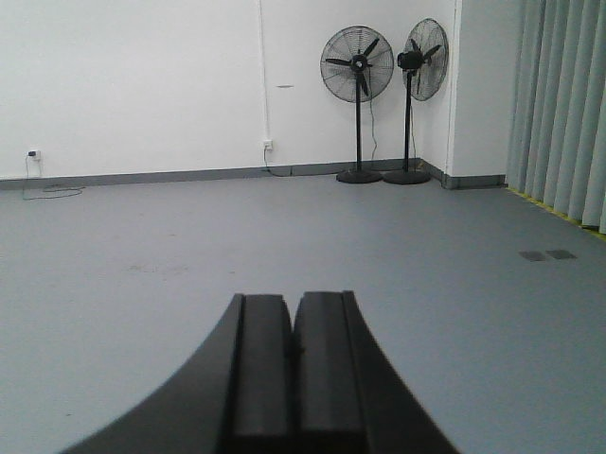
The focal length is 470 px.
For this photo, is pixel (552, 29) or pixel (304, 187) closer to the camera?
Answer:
Closer: pixel (552, 29)
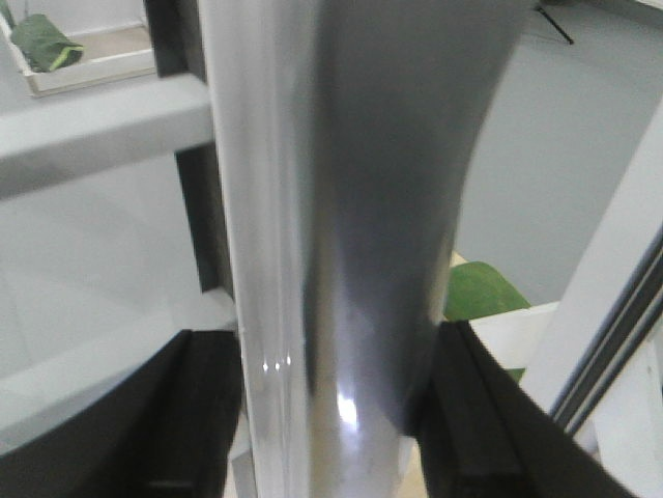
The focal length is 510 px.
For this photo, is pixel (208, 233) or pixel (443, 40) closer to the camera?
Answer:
Closer: pixel (443, 40)
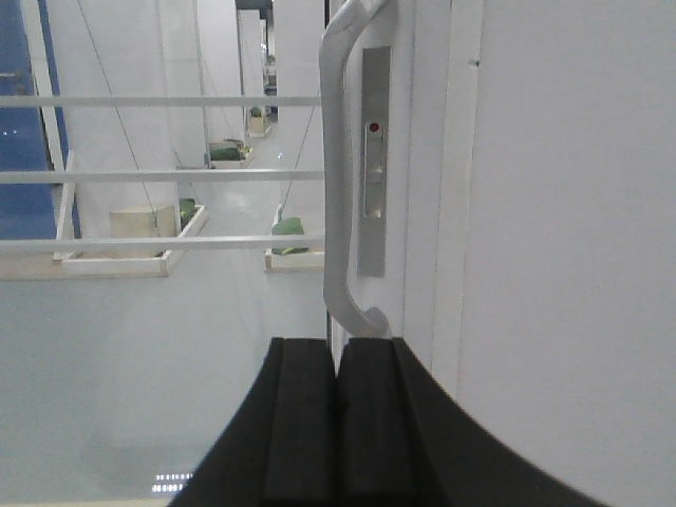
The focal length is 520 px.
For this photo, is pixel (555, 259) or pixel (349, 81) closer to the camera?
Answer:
Closer: pixel (349, 81)
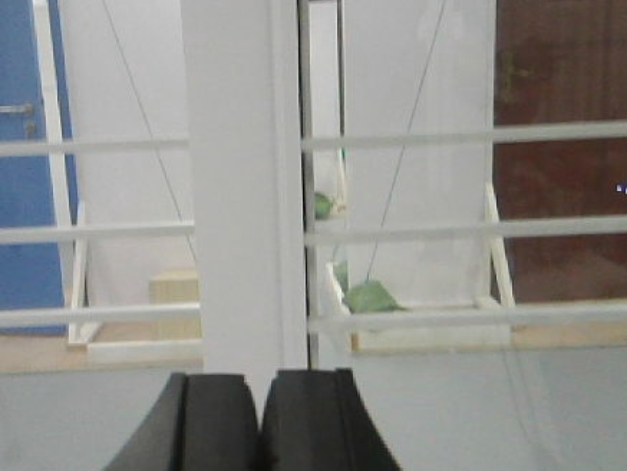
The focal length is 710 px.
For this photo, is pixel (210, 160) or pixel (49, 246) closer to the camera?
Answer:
Closer: pixel (210, 160)
